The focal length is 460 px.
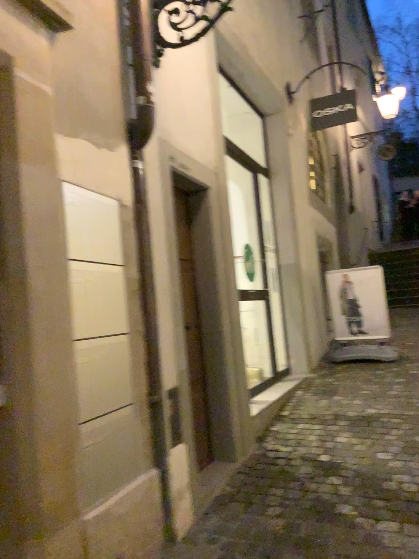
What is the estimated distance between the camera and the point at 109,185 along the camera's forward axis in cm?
212

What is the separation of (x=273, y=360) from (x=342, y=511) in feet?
8.23

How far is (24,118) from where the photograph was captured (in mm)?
1671

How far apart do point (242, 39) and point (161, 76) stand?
6.36 feet

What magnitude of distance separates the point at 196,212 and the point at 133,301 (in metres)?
1.27

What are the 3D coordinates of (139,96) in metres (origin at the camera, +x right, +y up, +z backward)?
(-0.36, 0.92, -2.40)

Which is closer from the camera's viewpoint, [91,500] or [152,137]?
[91,500]

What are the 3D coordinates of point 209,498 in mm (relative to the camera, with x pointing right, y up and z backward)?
(5, -1275, -2641)

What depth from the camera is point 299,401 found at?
4234 mm

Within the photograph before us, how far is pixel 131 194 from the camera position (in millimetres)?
2279

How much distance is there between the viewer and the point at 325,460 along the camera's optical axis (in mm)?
2992

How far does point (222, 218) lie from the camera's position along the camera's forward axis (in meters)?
3.41

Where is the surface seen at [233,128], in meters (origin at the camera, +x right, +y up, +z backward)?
(0.26, 1.49, -4.78)

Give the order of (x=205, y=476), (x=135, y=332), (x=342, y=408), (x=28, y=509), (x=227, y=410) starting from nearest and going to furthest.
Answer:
(x=28, y=509)
(x=135, y=332)
(x=205, y=476)
(x=227, y=410)
(x=342, y=408)

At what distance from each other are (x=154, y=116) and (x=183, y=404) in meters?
1.58

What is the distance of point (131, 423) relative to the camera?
2.07 metres

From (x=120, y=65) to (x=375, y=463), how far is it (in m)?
2.74

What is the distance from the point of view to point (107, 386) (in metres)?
1.94

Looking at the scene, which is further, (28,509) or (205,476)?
(205,476)

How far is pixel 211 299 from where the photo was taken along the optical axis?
3324mm

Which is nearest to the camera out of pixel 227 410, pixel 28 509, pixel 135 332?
pixel 28 509

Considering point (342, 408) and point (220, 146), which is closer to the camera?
point (220, 146)

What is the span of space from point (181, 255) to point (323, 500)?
159cm
